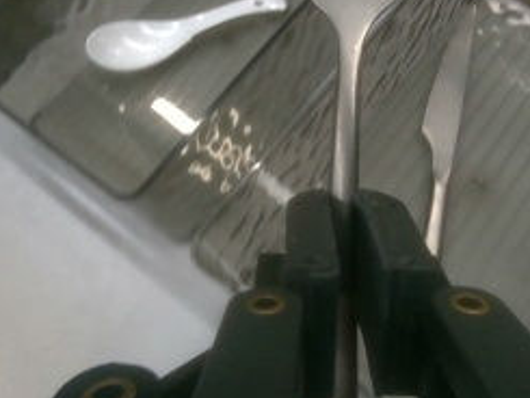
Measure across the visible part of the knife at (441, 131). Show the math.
Actual span ≈ 2.1 cm
Endpoints: (422, 129), (458, 134)
Span in pixels = sqrt((458 - 422)^2 + (134 - 129)^2) = 36 px
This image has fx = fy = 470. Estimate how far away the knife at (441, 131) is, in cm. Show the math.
Distance from the camera = focal length * actual span / span in pixels = 470 * 2.1 / 36 = 27.4 cm
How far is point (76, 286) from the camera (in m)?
0.27
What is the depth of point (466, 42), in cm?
30.3
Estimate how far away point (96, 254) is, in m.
0.28
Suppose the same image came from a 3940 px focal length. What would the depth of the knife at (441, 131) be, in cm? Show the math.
Distance from the camera = focal length * actual span / span in pixels = 3940 * 2.1 / 36 = 229.8 cm
